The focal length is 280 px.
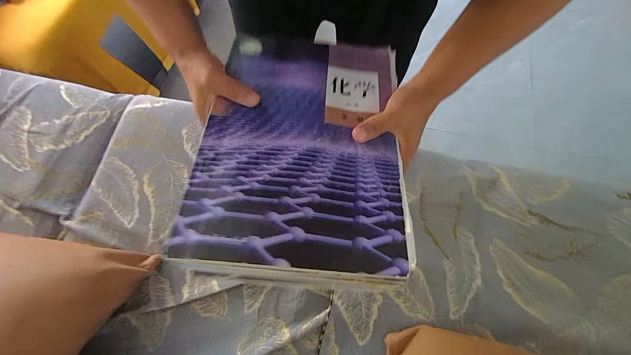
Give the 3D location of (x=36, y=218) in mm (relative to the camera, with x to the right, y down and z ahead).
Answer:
(-596, 87, 586)

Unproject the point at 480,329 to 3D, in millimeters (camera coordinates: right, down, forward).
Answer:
(303, 281, 506)

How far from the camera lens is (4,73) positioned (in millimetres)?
700

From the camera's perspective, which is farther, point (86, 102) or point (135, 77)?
point (135, 77)

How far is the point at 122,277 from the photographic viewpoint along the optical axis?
19.09 inches

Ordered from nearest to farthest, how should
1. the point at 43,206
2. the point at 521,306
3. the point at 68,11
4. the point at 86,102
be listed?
1. the point at 521,306
2. the point at 43,206
3. the point at 86,102
4. the point at 68,11

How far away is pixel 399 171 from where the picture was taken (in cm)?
28.4

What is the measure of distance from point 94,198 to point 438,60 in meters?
0.712

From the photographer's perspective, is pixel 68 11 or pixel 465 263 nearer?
pixel 465 263

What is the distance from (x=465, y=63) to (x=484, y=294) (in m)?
0.451

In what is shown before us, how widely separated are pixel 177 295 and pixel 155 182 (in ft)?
0.805

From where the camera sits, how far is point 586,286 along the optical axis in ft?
1.798

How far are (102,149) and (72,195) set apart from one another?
11.9cm

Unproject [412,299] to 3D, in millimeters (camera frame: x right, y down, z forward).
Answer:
(187, 235, 531)

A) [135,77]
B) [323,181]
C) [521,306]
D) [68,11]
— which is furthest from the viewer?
[135,77]

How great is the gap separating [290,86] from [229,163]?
4.79 inches

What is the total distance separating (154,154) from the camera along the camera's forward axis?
627mm

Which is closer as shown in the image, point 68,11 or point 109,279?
point 109,279

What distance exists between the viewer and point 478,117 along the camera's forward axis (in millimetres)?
1406

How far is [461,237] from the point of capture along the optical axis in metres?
0.571

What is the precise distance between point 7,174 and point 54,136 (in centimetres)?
12.6

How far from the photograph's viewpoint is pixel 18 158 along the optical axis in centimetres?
62.3

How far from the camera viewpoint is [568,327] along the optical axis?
524mm
